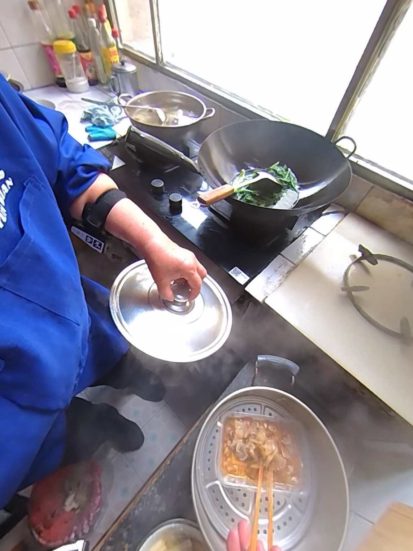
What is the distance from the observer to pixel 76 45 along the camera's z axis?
0.786 meters

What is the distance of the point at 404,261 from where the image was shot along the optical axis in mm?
556

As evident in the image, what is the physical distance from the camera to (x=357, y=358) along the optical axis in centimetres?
44.8

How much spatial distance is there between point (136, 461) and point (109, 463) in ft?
0.347

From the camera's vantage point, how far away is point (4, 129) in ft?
0.639

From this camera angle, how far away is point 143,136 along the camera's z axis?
0.469 meters

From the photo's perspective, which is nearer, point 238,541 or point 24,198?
point 24,198

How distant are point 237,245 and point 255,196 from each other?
5.37 inches

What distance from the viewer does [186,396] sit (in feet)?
3.530

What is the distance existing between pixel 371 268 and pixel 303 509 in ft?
1.653

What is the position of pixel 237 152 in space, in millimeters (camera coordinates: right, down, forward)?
(81, -323, 605)

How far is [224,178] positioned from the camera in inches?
24.04

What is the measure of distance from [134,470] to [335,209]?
1.208 meters

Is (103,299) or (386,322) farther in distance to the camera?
(103,299)

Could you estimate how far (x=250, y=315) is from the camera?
66.4 cm

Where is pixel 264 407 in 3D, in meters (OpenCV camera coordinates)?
(0.123, 0.281, 0.492)

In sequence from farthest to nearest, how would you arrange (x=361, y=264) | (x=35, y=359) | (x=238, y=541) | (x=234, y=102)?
(x=234, y=102) → (x=361, y=264) → (x=238, y=541) → (x=35, y=359)

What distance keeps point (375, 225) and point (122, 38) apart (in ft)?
3.437

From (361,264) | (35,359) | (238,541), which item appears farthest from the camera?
(361,264)

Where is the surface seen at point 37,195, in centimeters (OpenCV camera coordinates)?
(-16.9, -7.9, 23.0)

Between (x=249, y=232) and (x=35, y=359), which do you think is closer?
(x=35, y=359)

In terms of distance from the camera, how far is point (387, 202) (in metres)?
0.574

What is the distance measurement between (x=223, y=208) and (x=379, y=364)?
52.6 centimetres
